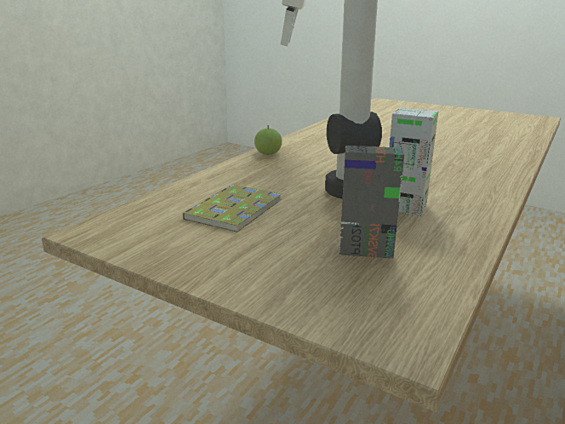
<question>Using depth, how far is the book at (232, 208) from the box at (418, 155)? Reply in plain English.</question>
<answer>The distance of the book at (232, 208) from the box at (418, 155) is about 0.363 m.</answer>
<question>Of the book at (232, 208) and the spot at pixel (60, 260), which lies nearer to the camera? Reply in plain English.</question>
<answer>Looking at the book at (232, 208) and the spot at pixel (60, 260), the camera sits closer to the book at (232, 208).</answer>
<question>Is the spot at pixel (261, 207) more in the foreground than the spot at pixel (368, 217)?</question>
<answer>Nope.</answer>
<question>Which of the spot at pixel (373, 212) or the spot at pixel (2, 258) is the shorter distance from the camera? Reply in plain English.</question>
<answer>Looking at the spot at pixel (373, 212) and the spot at pixel (2, 258), the camera sits closer to the spot at pixel (373, 212).</answer>
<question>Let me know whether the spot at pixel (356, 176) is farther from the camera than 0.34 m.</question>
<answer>Yep.</answer>
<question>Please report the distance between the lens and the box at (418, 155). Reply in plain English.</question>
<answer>From where the picture was taken, the box at (418, 155) is about 0.935 m away.</answer>
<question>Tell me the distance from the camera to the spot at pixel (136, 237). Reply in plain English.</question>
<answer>The estimated depth of the spot at pixel (136, 237) from the camera is 0.874 m.</answer>
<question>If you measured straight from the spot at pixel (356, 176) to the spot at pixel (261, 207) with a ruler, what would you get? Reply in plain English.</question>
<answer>distance from the spot at pixel (356, 176) to the spot at pixel (261, 207) is roughly 0.259 m</answer>
